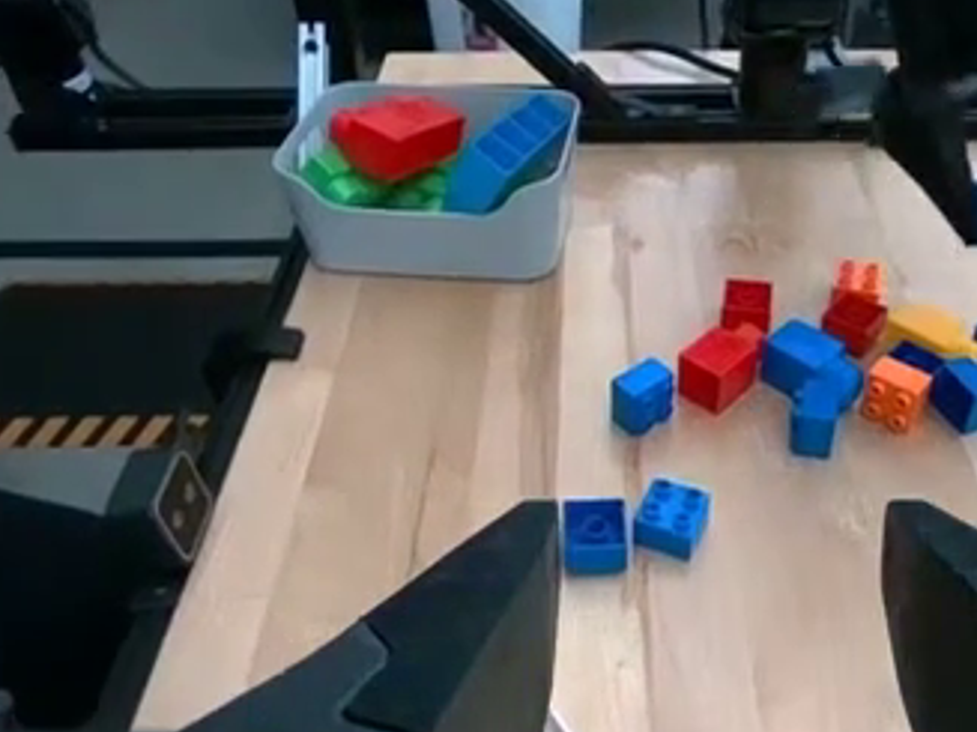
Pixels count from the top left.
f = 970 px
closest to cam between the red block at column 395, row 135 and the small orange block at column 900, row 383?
the small orange block
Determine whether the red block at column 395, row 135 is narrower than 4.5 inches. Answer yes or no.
yes
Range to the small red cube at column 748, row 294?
24.6 inches
